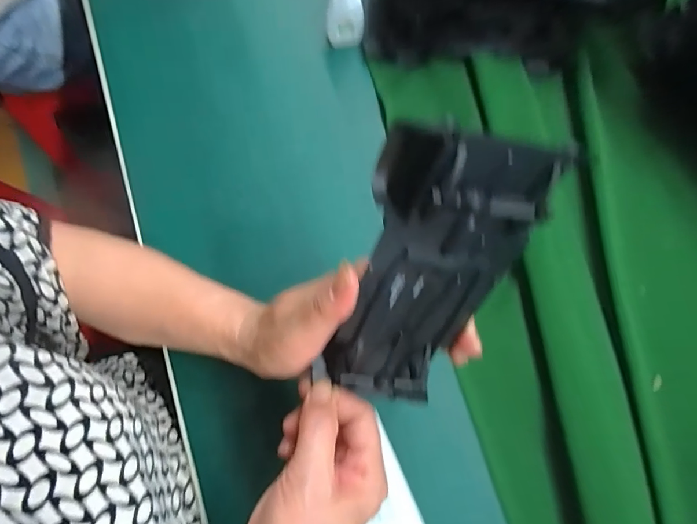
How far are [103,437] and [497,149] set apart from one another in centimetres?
24.2

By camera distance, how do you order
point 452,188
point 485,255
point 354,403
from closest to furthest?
1. point 452,188
2. point 485,255
3. point 354,403

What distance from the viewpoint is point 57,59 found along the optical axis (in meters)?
0.645

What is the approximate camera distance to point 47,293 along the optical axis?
0.933 feet

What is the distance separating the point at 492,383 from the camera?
0.347 meters

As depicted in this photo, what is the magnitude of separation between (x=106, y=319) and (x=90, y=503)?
0.132 m

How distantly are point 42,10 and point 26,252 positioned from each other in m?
0.523

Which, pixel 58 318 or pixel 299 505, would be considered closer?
pixel 299 505

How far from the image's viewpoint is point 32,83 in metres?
0.670

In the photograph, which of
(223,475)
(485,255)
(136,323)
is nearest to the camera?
(485,255)

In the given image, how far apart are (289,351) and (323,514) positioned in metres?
0.082

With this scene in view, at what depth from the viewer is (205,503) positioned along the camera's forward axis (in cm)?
31.4

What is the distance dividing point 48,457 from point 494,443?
11.74 inches

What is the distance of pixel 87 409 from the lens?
229mm

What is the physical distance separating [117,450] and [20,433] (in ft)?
0.151

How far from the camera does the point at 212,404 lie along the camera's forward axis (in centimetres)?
34.2

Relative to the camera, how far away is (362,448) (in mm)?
238

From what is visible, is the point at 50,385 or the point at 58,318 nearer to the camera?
the point at 50,385

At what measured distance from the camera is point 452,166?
14.6cm

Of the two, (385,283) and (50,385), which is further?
(50,385)

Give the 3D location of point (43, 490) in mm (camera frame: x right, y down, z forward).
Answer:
(-144, 107, 197)

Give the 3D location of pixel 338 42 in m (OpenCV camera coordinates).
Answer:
(-0.010, -0.219, 0.418)

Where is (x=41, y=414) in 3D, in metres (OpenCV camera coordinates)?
(-0.157, 0.078, 0.214)
